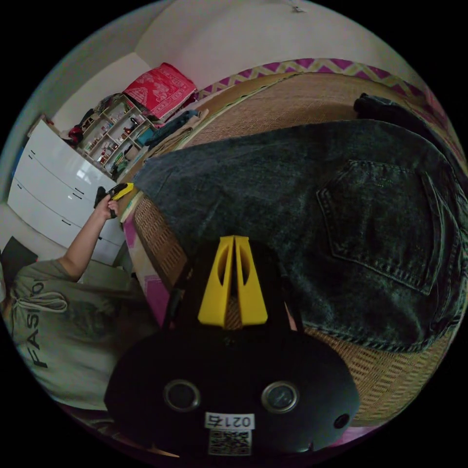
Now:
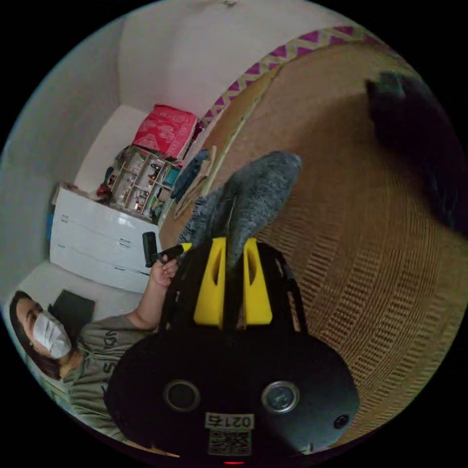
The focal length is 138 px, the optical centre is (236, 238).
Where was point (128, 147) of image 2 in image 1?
[117, 94]
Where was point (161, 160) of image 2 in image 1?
[143, 117]
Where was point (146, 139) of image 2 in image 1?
[138, 91]
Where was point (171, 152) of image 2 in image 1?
[156, 112]
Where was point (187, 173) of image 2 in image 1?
[172, 123]
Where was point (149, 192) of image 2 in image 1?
[119, 146]
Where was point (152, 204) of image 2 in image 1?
[117, 160]
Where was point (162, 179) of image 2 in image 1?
[136, 136]
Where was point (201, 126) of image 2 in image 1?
[195, 98]
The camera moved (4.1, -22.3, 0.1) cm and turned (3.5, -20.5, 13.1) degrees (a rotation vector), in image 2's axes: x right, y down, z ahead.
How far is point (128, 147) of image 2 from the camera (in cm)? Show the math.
Same point in image 1: (117, 94)
Lens distortion: too large to triangulate
Estimated depth ≈ 247.5 cm
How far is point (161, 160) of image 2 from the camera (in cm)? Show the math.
Same point in image 1: (143, 117)
Lens distortion: too large to triangulate
Estimated depth ≈ 306.4 cm
